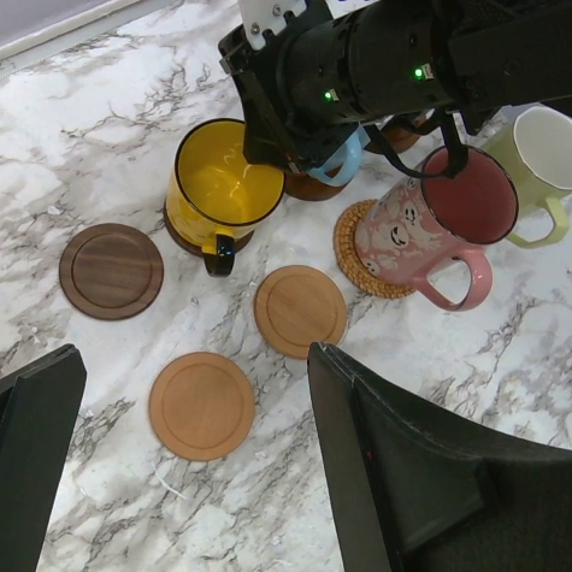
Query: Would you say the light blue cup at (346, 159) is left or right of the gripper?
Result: Right
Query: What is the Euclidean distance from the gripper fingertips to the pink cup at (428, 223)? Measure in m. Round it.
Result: 0.28 m
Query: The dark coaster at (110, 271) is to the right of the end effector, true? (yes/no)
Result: No
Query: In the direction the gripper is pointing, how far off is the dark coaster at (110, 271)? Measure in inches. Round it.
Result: 8 in
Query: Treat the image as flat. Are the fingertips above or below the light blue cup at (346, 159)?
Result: Below
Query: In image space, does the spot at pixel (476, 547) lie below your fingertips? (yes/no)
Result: Yes
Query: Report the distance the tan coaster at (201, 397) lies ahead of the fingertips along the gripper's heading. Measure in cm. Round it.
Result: 11 cm
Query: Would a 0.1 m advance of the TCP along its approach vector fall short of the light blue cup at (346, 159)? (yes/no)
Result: Yes
